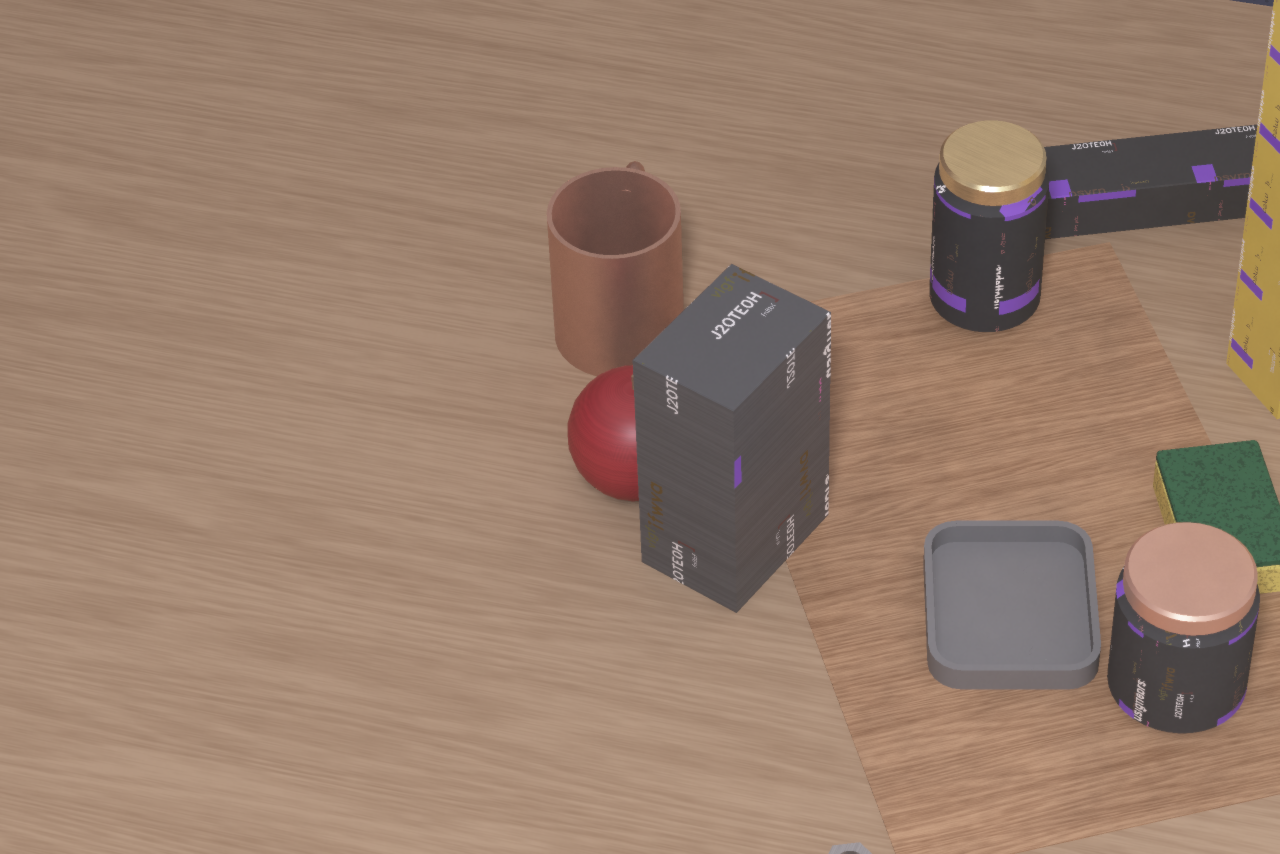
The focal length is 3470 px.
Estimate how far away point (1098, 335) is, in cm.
209.8
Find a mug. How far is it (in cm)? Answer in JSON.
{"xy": [607, 286], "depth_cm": 203.0}
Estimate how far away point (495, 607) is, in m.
1.964
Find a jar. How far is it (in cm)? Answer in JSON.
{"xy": [1183, 628], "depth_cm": 182.0}
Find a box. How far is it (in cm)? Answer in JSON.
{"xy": [1149, 181], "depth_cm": 213.9}
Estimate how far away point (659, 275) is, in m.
2.037
